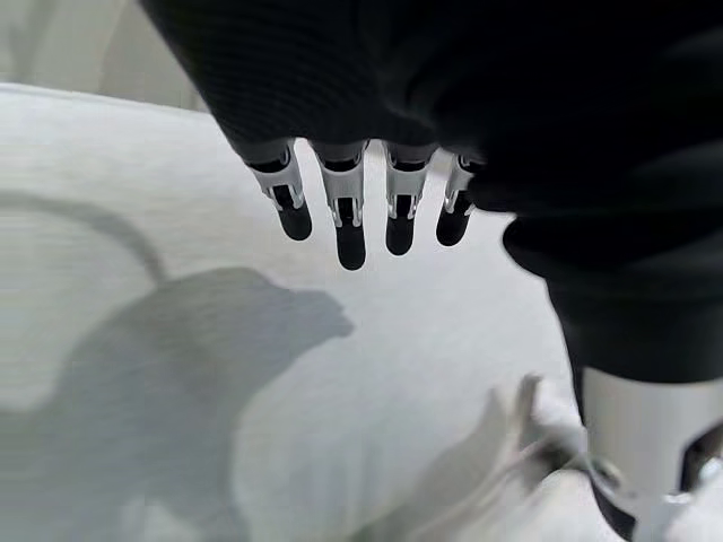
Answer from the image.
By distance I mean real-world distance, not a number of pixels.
| Euclidean distance pixel 653,268 to pixel 77,384 | 24.7 centimetres |
| point-to-point distance pixel 215,447–pixel 36,192 | 18.0 centimetres |
| depth separation pixel 653,268 to pixel 77,384 | 14.1 centimetres |
| real distance pixel 273,209 to pixel 87,360 | 14.3 centimetres |
| pixel 87,360 camera depth | 19.4 centimetres |
